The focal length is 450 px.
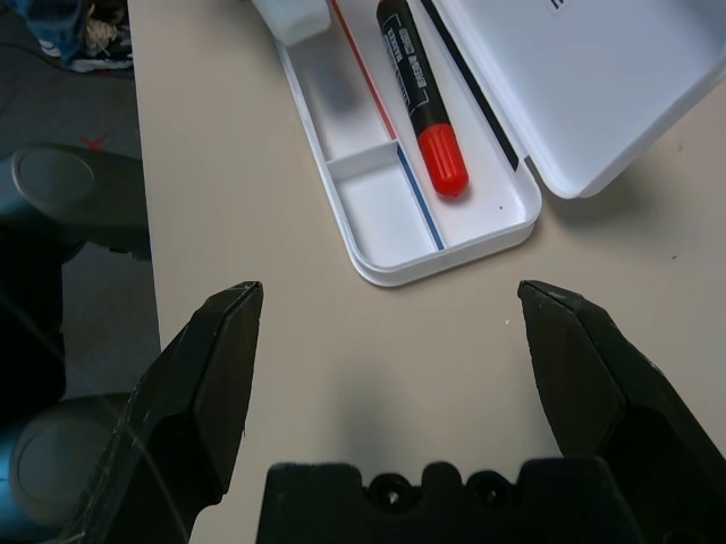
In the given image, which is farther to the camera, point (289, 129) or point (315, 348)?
point (289, 129)

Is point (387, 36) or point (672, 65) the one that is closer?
point (672, 65)

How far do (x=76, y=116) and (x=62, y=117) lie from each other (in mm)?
40

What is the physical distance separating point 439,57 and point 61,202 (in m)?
0.329

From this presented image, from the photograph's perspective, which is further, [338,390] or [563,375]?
[338,390]

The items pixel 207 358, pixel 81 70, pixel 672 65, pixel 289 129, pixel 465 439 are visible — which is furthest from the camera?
pixel 81 70

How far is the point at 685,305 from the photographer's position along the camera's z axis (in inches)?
7.20

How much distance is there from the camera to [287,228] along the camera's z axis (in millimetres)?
215

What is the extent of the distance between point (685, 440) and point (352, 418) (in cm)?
12.8

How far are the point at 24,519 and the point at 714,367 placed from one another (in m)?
0.385

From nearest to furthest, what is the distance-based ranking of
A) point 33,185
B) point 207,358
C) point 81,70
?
point 207,358, point 33,185, point 81,70

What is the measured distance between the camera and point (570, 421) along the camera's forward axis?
0.306 ft

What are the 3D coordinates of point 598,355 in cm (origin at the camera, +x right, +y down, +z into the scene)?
(4.6, 1.6, 8.4)

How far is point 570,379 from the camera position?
94mm

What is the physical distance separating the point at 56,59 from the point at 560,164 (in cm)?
161.6

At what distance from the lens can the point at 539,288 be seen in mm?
111

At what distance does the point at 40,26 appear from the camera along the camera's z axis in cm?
115.1

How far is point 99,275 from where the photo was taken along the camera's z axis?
1.080 meters

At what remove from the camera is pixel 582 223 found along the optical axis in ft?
0.663

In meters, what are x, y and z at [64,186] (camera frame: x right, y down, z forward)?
(-0.250, -0.074, 0.380)

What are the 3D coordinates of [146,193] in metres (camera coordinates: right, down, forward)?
(-0.107, -0.041, 0.229)

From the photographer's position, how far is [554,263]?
196 mm

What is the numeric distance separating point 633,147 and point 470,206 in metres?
0.069
